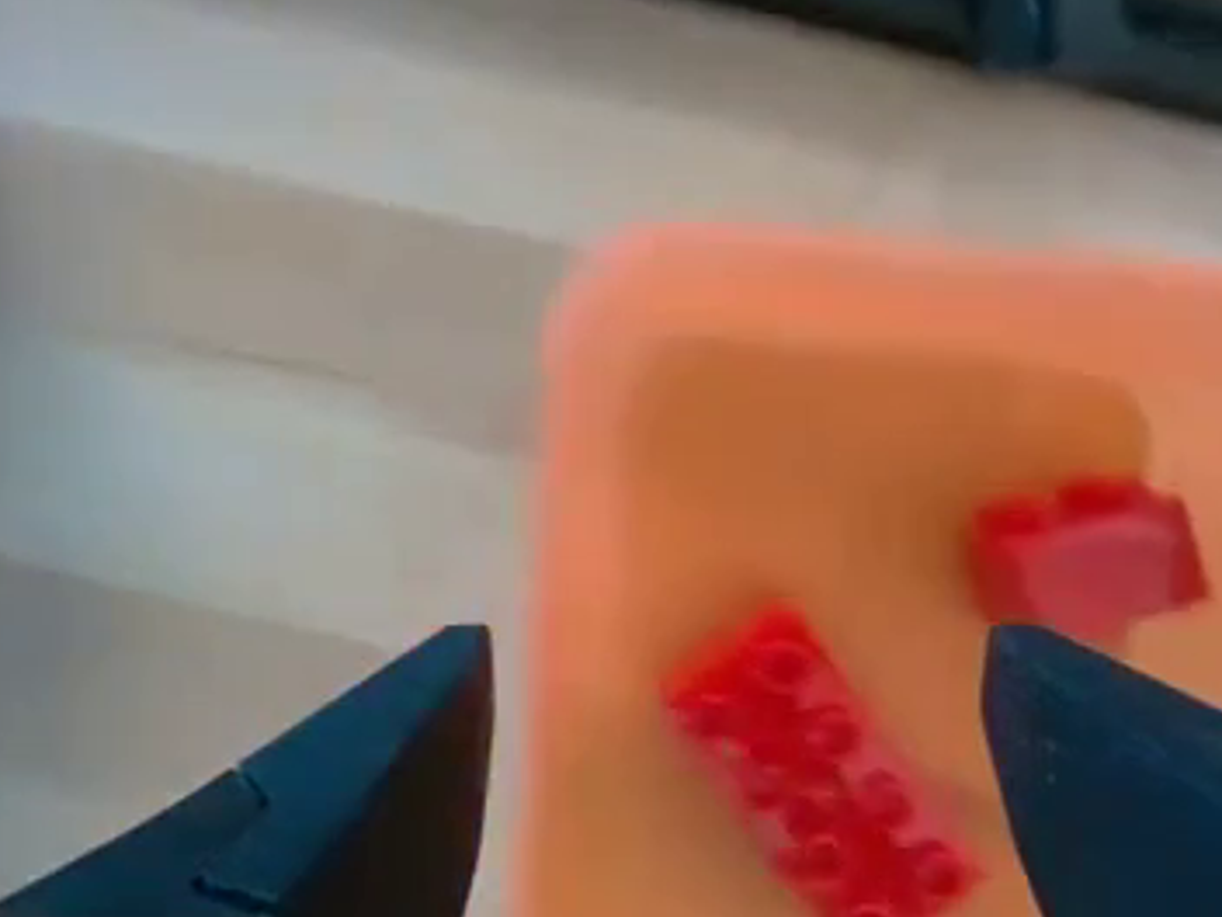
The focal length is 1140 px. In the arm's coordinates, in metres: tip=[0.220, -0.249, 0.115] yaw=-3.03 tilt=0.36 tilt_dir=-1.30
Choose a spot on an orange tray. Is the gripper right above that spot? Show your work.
Orange tray: at (637, 571)
Going straight down, the gripper lands at: (748, 587)
Gap right in the picture ≈ -0.023 m
Gap up in the picture ≈ 0.003 m
Picture right, in the arm's axes = (cos(yaw), sin(yaw)) = (cos(-3.03), sin(-3.03)) = (-0.994, -0.111)
Picture up, in the arm's axes = (-sin(yaw), cos(yaw)) = (0.111, -0.994)
Move = gap right · picture right + gap up · picture up = -0.023 · (-0.994, -0.111) + 0.003 · (0.111, -0.994) = (0.023, 0.000) m
New position = tip + move = (0.220, -0.249) + (0.023, 0.000) = (0.243, -0.249) m
Distance to move = √(0.023² + 0.000²) = 0.023 m
Lined up (within 0.02 m)? 0.023 ≥ 0.02, so no
